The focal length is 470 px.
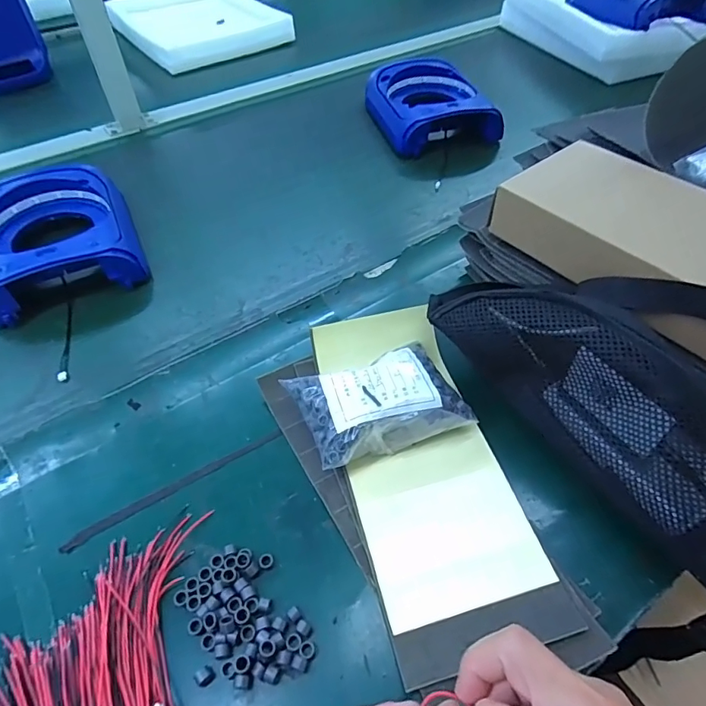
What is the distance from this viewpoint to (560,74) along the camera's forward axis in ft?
3.080

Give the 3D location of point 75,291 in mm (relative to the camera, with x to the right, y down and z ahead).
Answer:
(-313, -70, 535)

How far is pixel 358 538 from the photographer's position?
0.354 metres

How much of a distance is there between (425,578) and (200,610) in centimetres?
15.8

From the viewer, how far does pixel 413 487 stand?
0.379m

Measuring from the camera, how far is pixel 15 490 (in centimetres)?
39.0

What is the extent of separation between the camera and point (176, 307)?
534 mm

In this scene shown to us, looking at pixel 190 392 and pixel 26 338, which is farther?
pixel 26 338

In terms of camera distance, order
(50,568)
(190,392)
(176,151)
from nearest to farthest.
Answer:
(50,568)
(190,392)
(176,151)

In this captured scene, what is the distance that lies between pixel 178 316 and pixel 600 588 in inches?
18.21

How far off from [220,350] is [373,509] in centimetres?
22.7

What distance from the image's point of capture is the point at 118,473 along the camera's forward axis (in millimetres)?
398

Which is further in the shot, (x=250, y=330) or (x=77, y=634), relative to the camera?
(x=250, y=330)

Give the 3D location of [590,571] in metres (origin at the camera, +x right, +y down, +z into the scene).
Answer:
(0.171, 0.157, 0.341)

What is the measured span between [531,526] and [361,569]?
0.425 feet

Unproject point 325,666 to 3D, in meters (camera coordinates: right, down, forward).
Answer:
(-0.018, 0.204, 0.309)

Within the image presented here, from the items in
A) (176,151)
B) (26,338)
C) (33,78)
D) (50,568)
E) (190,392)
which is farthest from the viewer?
(33,78)

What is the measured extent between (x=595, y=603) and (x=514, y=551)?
0.058 meters

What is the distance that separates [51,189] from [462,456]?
0.574 meters

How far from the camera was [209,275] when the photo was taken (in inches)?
22.10

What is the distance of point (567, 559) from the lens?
34.3cm

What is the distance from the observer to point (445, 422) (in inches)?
15.05

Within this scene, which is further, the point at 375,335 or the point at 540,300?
the point at 375,335
